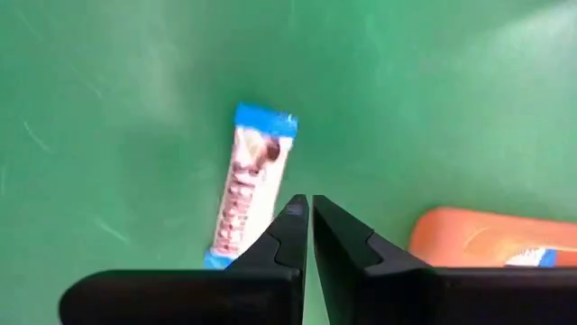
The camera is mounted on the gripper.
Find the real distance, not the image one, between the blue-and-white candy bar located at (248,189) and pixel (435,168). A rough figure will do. That's roughly 11 centimeters.
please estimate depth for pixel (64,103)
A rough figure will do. I'd say 14 centimeters.
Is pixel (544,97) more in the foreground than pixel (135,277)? No
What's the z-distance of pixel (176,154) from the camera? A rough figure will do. The depth is 15 centimeters.
